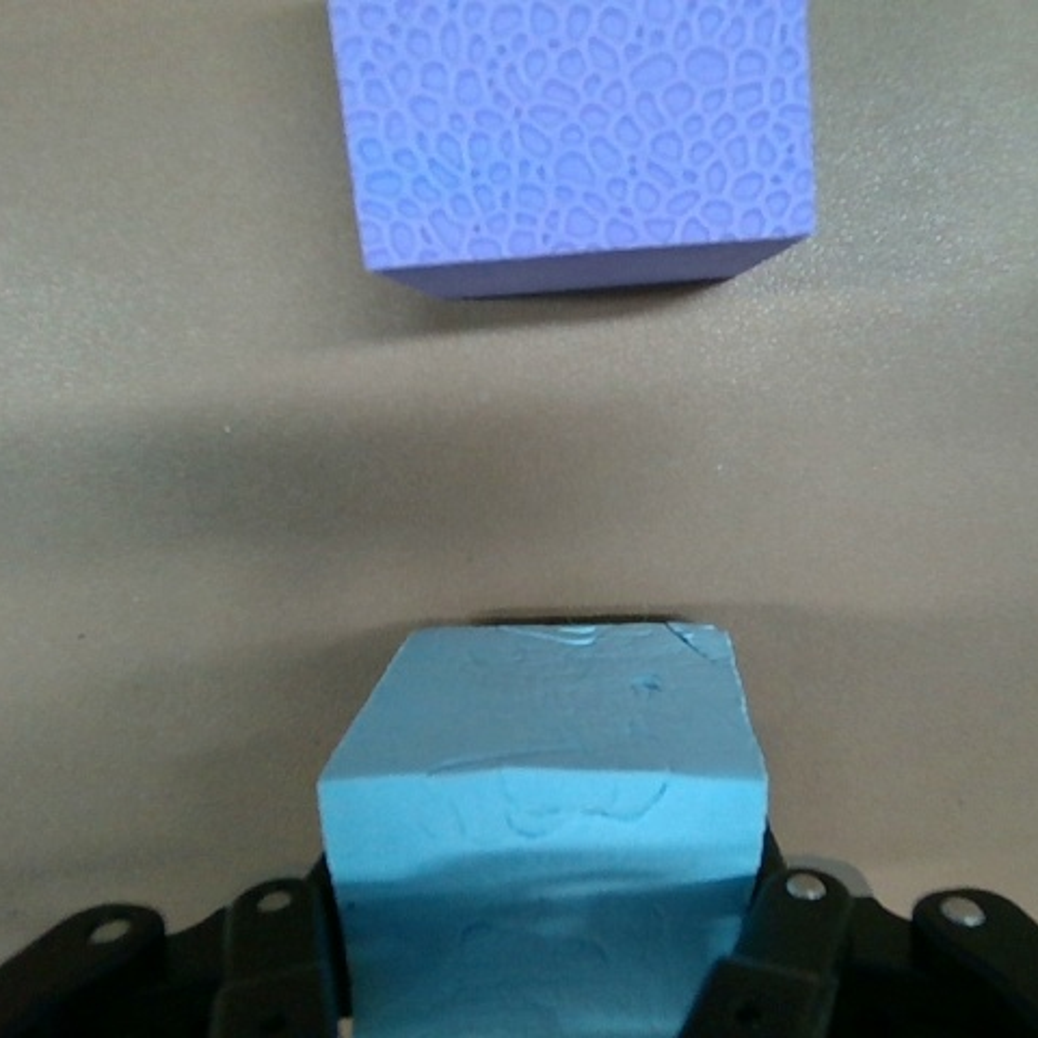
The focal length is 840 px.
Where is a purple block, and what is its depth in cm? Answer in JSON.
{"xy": [571, 135], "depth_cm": 9.7}
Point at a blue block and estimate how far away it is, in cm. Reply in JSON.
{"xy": [543, 835], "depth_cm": 11.2}
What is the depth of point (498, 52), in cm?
9.5
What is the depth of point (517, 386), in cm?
16.4
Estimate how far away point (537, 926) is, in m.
0.115
